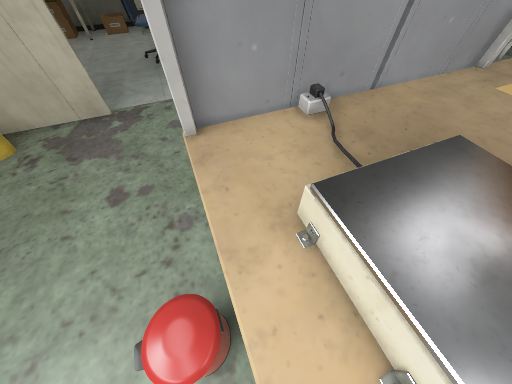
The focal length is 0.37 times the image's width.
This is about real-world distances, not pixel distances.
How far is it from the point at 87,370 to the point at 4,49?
223.1 centimetres

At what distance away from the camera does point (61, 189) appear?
1.481m

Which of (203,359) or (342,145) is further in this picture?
(203,359)

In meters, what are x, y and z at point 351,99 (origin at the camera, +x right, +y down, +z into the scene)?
(0.285, -0.276, 0.606)

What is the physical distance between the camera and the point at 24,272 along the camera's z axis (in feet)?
3.672

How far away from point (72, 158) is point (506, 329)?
2.339 meters

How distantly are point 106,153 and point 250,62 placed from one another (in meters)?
1.776

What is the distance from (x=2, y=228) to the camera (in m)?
1.285

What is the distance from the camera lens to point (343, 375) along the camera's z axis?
0.228m

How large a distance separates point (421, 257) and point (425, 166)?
157mm

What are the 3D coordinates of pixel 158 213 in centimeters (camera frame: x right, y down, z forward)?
(-65.2, 14.4, 135.5)

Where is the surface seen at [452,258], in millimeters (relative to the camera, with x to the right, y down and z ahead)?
(210, 71, 217)

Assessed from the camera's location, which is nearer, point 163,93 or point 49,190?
point 49,190

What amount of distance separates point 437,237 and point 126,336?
1.242 meters

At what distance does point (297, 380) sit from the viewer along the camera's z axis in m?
0.225

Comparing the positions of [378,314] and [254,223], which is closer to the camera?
[378,314]

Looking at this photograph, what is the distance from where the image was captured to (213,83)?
1.552 feet

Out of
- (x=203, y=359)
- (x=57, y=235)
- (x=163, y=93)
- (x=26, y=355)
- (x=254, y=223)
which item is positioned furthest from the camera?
(x=163, y=93)

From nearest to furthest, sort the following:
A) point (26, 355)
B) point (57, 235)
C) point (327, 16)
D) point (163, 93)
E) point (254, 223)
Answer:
point (254, 223) < point (327, 16) < point (26, 355) < point (57, 235) < point (163, 93)

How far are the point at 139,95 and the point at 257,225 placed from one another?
8.766ft

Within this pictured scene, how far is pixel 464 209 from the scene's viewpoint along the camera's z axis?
25.5cm

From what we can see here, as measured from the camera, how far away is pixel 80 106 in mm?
1926

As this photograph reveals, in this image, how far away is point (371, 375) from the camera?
0.748 ft
